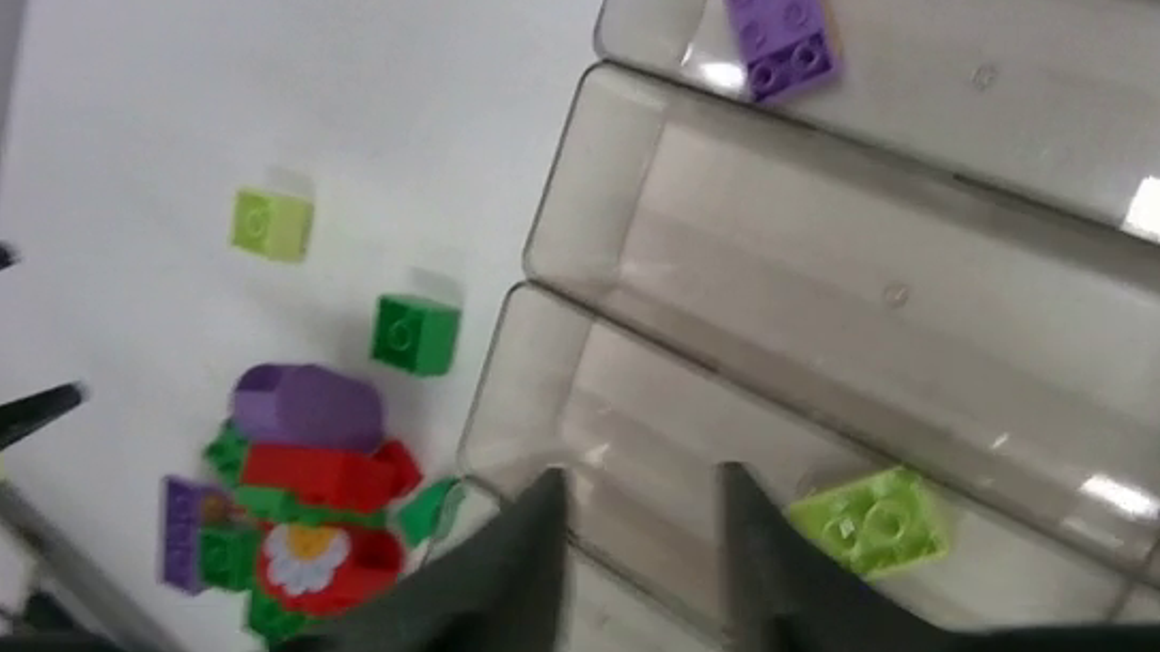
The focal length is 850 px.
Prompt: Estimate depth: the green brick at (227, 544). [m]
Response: 0.447m

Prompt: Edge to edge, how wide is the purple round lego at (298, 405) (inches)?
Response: 1.4in

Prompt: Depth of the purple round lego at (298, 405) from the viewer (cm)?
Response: 36.8cm

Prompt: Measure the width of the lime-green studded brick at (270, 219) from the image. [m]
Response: 0.039m

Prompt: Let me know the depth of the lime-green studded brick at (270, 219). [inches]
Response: 16.3in

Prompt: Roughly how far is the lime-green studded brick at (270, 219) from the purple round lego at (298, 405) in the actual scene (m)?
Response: 0.106m

